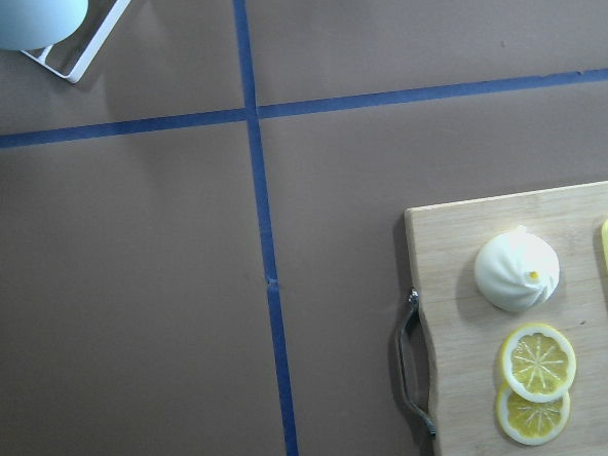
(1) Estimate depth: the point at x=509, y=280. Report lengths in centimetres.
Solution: about 32.9 cm
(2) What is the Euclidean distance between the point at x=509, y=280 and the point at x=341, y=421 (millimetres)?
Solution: about 164 mm
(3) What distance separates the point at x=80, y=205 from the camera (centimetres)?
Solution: about 35.8 cm
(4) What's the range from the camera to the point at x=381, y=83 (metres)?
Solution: about 0.374 m
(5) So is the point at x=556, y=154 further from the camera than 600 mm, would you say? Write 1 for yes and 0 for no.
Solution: 0
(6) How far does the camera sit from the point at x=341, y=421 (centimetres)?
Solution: about 36.9 cm
